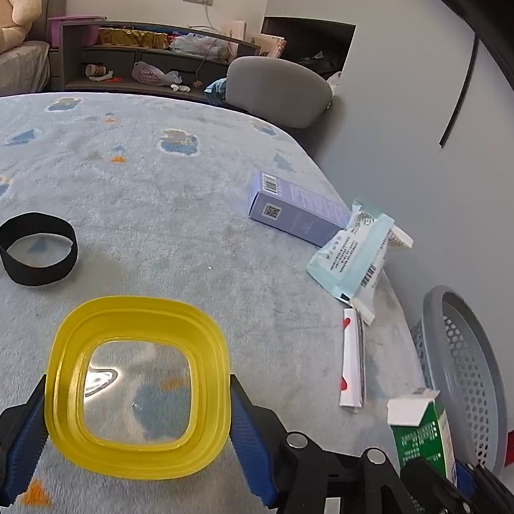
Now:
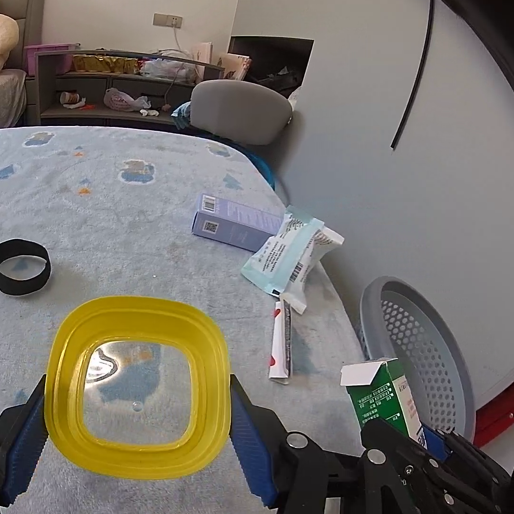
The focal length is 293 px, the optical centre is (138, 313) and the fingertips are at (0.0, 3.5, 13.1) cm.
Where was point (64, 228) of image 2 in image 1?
[94, 201]
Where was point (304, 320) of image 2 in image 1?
[372, 332]
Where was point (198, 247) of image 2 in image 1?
[257, 235]
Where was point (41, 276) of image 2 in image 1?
[66, 261]
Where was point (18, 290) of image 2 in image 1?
[35, 280]
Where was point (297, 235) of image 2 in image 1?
[370, 232]
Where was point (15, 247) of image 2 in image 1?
[32, 222]
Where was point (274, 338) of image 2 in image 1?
[345, 354]
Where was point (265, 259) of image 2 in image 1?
[334, 257]
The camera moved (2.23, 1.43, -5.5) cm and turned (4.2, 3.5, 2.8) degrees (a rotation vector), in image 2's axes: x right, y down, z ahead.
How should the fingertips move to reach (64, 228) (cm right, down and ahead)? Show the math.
Same point in image 1: (94, 201)
Lens distortion: small
Corrected for the turn = (94, 201) rotated by (-4.2, -3.5, -2.8) degrees = (72, 227)
Shift in x = 72 - 64 = 8 px, too small to triangulate
Depth ≈ 29.3 cm
Right of the camera ≈ -7.8 cm
Down from the camera ≈ -9.0 cm
From the fingertips = (right, down, depth) - fingertips = (-7.8, -9.0, 29.3) - (0.0, 3.5, 13.1) = (-7.8, -12.5, 16.2) cm
Between the fingers? no
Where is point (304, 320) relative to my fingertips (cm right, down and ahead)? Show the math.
Same point in image 1: (372, 332)
Lens distortion: too large to triangulate
Depth ≈ 25.2 cm
Right of the camera ≈ 16.1 cm
Down from the camera ≈ 0.6 cm
From the fingertips = (right, down, depth) - fingertips = (16.1, 0.6, 25.2) - (0.0, 3.5, 13.1) = (16.1, -2.9, 12.1) cm
Between the fingers? no
